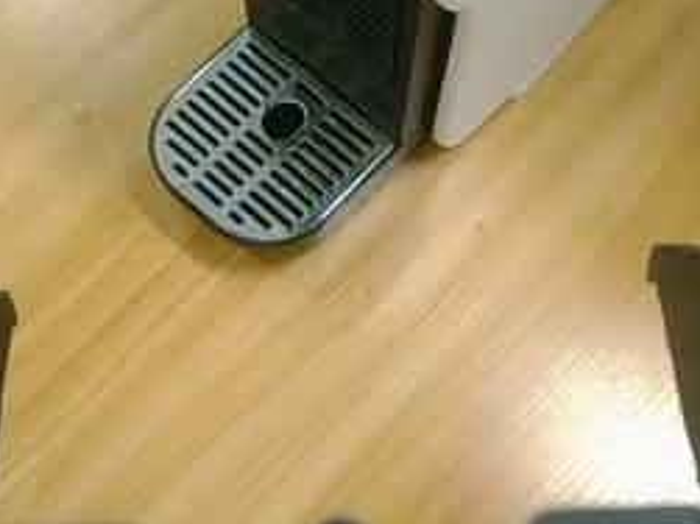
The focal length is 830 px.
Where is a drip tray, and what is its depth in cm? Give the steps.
Pixel: (257, 143)
Edges: (184, 84), (336, 211)
Size in the image = sqrt((336 - 184)^2 + (211 - 84)^2) = 198 px
Actual size ≈ 8.2 cm
Distance = focal length * actual size / size in the image = 830 * 8.2 / 198 = 34.4 cm
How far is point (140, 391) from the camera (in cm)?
32.9
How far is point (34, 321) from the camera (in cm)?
33.7
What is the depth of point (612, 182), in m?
0.353
